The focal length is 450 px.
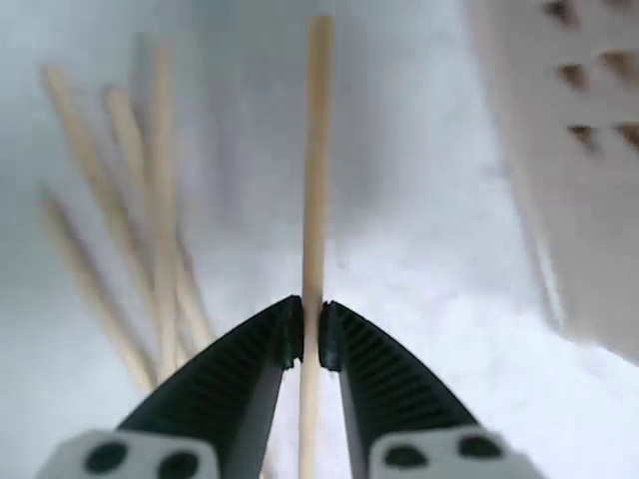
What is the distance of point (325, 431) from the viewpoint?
0.163m

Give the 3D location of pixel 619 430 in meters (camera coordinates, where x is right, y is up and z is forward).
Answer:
(0.117, -0.077, 0.181)

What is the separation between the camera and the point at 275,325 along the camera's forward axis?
0.117 meters

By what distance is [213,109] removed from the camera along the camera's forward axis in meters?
0.134

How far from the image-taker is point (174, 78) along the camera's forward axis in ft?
0.427

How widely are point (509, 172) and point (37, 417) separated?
0.579ft

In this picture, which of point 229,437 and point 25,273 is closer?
point 229,437

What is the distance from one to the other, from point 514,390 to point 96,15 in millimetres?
185

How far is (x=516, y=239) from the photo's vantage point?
157mm

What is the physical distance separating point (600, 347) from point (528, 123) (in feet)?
0.306

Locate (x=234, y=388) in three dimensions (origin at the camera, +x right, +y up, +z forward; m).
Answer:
(-0.019, -0.031, 0.093)

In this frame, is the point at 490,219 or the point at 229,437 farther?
the point at 490,219

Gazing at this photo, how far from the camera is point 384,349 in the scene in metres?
0.107

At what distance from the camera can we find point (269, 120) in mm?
137

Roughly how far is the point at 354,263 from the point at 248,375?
0.063 m

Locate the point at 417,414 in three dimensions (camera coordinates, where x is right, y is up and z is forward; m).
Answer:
(0.017, -0.033, 0.086)

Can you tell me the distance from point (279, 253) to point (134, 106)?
61mm

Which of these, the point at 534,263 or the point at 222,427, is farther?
the point at 534,263

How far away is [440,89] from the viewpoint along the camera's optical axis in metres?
0.141

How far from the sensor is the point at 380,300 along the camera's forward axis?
6.11 inches

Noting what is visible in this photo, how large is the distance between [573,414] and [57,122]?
206 mm
